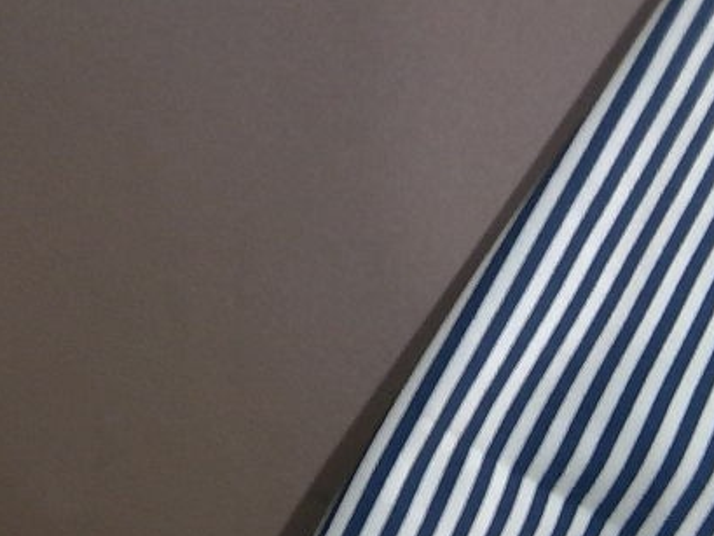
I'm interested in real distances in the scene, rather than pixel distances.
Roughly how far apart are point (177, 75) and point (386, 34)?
45 millimetres

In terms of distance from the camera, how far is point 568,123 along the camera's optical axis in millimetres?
177

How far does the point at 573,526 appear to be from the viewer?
164 mm

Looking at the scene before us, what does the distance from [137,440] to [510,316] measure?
81 millimetres

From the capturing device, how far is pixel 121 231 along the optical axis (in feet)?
0.555

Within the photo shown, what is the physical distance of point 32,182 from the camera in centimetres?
16.9

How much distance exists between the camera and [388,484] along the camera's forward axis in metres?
0.161

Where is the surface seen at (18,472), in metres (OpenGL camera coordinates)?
(-0.070, -0.042, -0.163)

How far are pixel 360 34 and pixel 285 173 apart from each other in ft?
0.111

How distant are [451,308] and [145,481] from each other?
73 mm

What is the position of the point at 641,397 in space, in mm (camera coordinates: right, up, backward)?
(58, -26, -167)

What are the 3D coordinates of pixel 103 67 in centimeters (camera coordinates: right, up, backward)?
(-5.3, 4.2, -17.3)

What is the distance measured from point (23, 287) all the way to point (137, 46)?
56 millimetres

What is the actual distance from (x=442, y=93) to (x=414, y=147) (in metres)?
0.013

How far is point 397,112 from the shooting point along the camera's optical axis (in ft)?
0.574

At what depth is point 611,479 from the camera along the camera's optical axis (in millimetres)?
165

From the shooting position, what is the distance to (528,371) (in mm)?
167

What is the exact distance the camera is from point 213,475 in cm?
16.5
